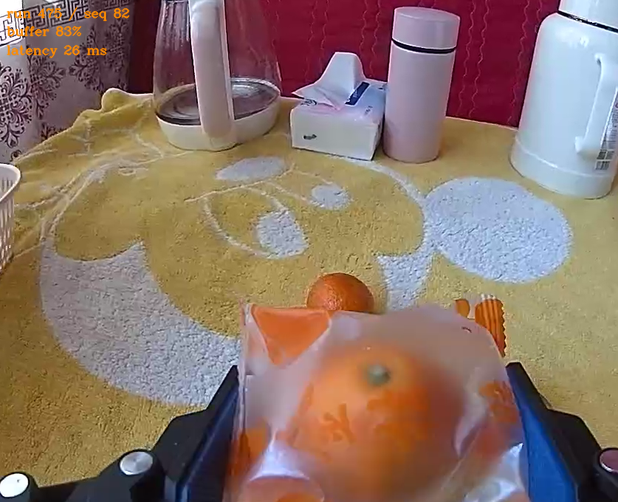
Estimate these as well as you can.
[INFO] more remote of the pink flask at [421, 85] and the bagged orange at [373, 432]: the pink flask
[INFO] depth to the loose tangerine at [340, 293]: 25.7 cm
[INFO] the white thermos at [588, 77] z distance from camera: 34.1 cm
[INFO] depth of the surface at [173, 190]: 39.9 cm
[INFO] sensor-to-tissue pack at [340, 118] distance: 44.5 cm
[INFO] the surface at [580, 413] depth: 21.1 cm
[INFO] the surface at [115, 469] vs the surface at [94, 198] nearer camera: the surface at [115, 469]
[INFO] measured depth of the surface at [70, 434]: 21.0 cm
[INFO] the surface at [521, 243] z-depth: 33.7 cm
